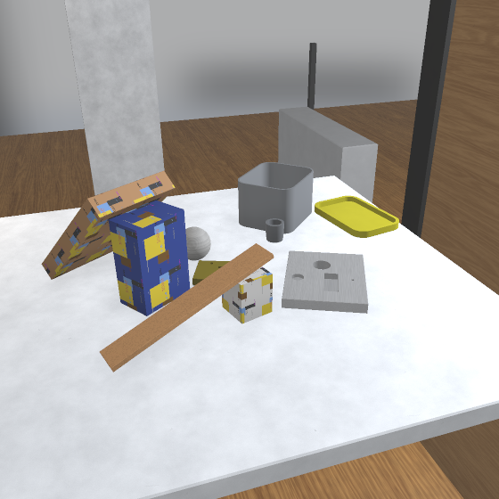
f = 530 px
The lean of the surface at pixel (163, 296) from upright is 0°.
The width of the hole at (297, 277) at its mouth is 1.9 cm.
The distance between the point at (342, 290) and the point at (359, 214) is 31.7 cm.
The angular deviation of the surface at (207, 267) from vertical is 90°.
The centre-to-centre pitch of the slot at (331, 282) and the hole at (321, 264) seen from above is 5.4 cm.
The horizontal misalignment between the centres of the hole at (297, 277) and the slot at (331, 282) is 5.2 cm.
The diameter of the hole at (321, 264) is 2.9 cm.
